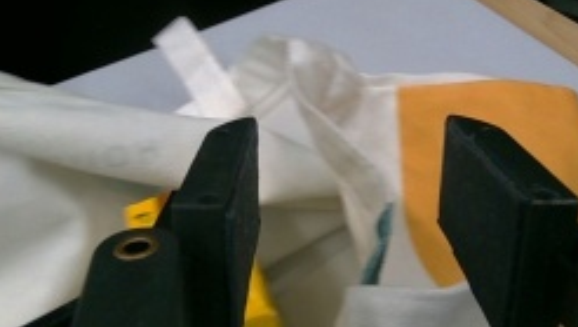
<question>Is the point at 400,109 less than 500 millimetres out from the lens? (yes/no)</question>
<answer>Yes.</answer>
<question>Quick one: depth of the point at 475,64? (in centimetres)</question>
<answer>Approx. 38.5 centimetres.</answer>
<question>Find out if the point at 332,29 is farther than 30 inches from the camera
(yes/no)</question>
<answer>No.</answer>
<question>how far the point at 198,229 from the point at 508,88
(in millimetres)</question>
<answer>Approx. 183 millimetres.</answer>
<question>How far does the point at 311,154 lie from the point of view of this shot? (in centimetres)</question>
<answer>Approx. 23.3 centimetres.</answer>
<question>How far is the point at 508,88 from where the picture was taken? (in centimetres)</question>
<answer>Approx. 21.5 centimetres.</answer>
